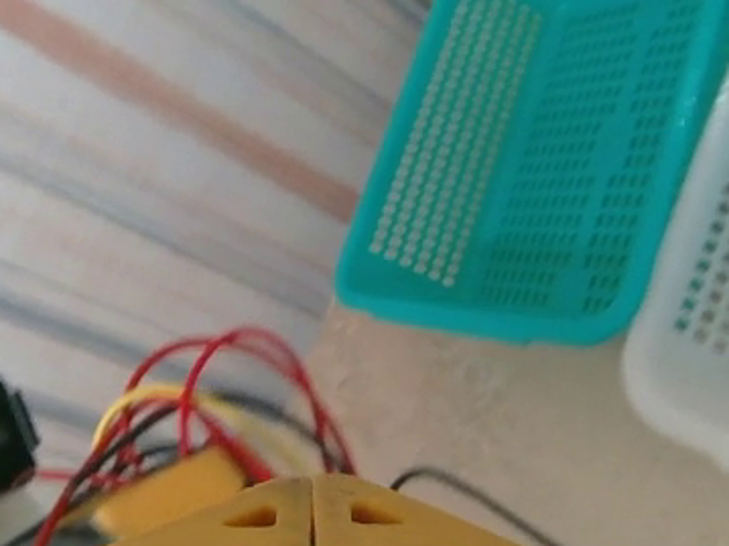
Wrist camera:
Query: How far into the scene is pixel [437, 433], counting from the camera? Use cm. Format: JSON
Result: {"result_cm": 61.5}
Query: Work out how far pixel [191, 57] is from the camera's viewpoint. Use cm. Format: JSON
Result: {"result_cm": 73.3}
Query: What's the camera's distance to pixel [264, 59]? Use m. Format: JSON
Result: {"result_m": 0.777}
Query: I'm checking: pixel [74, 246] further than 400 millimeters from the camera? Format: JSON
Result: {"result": true}
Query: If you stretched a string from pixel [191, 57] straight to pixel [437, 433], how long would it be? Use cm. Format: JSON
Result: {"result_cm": 40.6}
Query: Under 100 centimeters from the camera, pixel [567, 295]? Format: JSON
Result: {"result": true}
